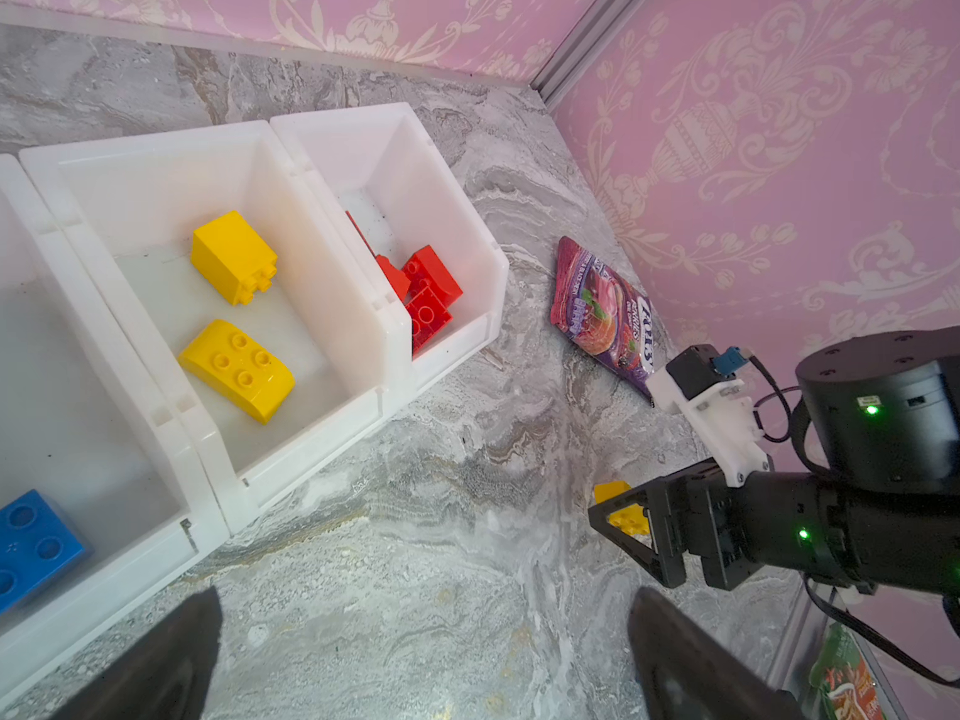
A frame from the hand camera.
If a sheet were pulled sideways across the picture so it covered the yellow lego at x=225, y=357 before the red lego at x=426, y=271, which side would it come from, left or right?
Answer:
Left
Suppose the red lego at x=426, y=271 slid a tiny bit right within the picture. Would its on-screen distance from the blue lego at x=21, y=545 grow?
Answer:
Yes
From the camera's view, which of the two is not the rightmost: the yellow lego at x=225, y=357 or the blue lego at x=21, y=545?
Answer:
The blue lego
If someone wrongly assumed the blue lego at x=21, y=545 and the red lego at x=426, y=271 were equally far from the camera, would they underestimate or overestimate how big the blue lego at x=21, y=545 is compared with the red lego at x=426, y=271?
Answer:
Overestimate
